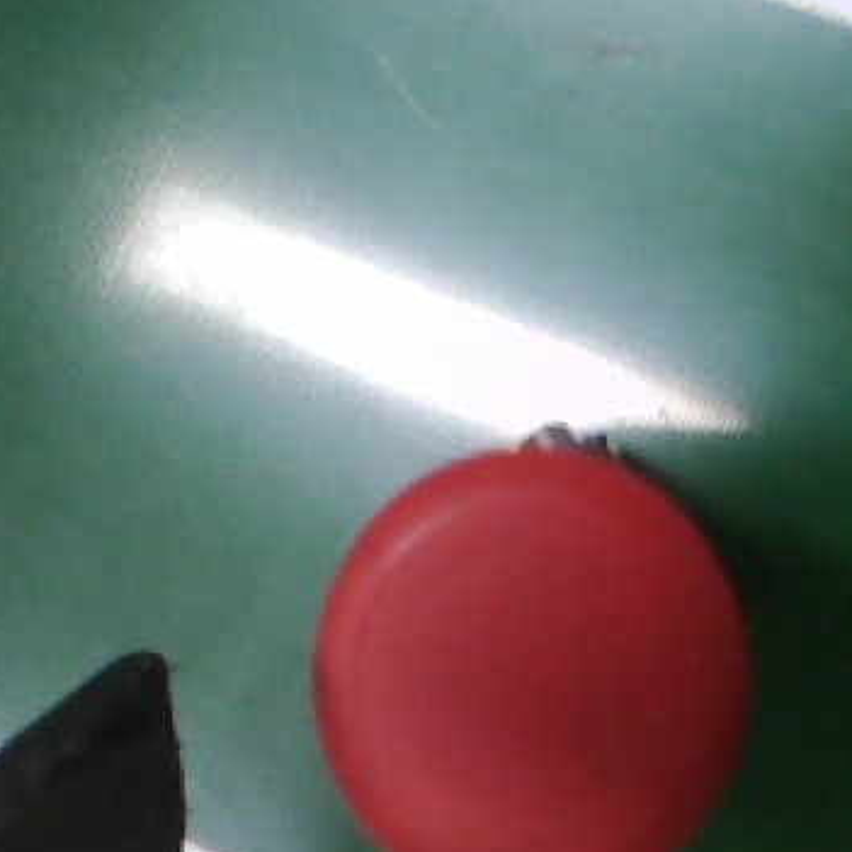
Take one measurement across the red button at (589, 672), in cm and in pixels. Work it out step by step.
Physical size: about 4.3 cm
Edges: (318, 718), (745, 647)
Size in pixels = sqrt((745 - 318)^2 + (718 - 647)^2) = 433 px
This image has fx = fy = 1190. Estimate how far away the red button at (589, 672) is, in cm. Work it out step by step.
Depth = focal length * physical size / size in pixels = 1190 * 4.3 / 433 = 11.8 cm
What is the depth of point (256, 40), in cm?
18.9
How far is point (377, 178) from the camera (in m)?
0.185
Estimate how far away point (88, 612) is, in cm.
18.5
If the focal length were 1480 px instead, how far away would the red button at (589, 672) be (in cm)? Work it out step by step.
Depth = focal length * physical size / size in pixels = 1480 * 4.3 / 433 = 14.7 cm
